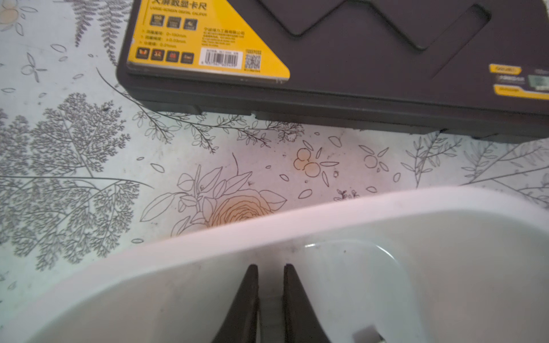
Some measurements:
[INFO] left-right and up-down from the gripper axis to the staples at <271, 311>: 0.001 meters to the right / 0.011 meters down
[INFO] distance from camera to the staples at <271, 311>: 0.091 meters
